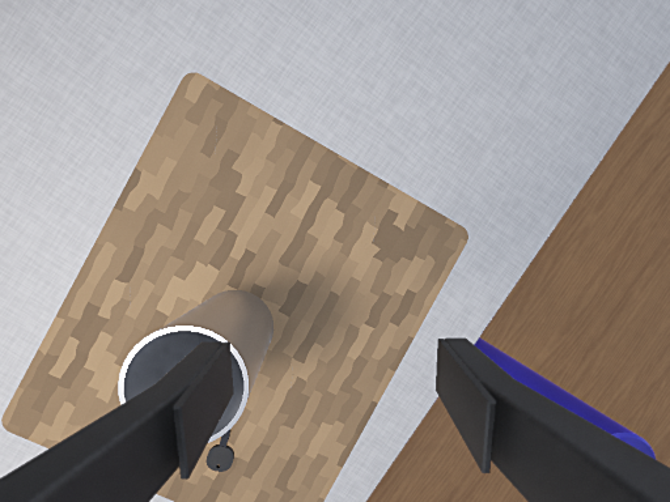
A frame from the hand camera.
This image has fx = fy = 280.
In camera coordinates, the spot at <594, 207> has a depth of 130.7 centimeters.
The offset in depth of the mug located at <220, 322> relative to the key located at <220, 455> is -9.8 centimeters.
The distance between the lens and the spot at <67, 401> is 27.5 centimeters.
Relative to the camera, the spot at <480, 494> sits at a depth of 134.6 centimeters.
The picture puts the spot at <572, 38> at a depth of 29.4 centimeters.
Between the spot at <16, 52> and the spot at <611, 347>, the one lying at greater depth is the spot at <611, 347>.
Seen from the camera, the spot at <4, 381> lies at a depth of 27.1 centimeters.
